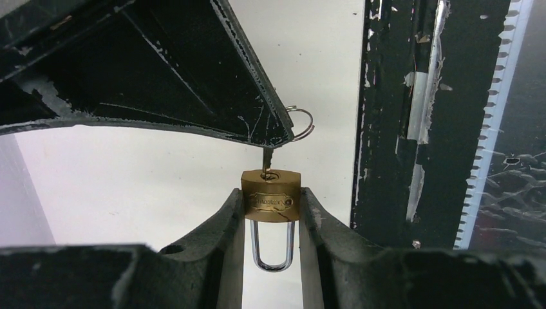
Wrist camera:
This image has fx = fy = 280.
- point (224, 208) observed depth (centimetres): 11
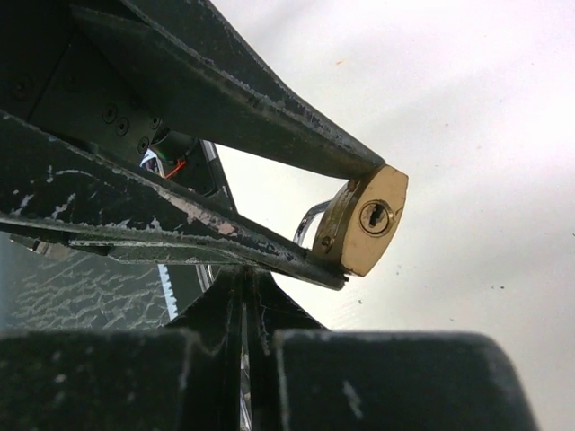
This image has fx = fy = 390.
- point (498, 17) observed depth (centimetres): 48
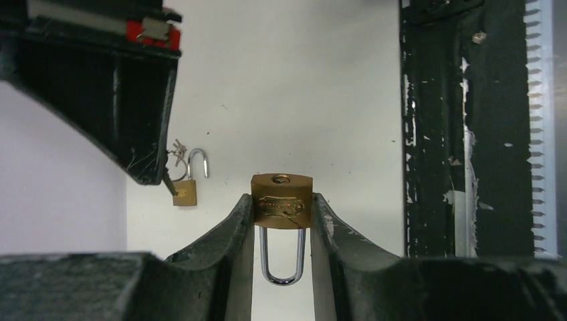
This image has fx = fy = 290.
- point (414, 21) observed depth (centimetres): 32
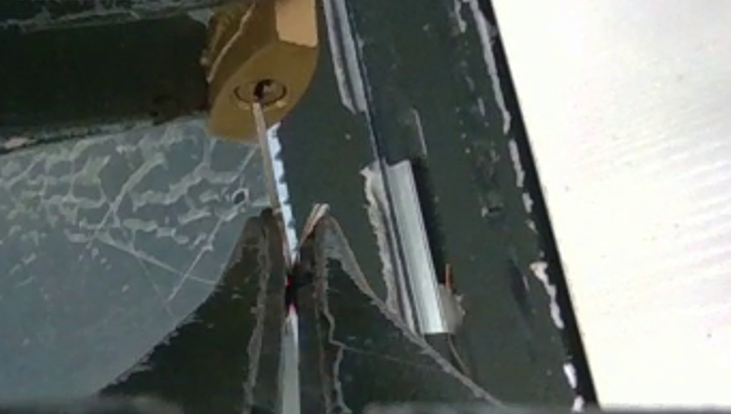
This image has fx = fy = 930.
- point (487, 127) observed depth (centimetres): 36
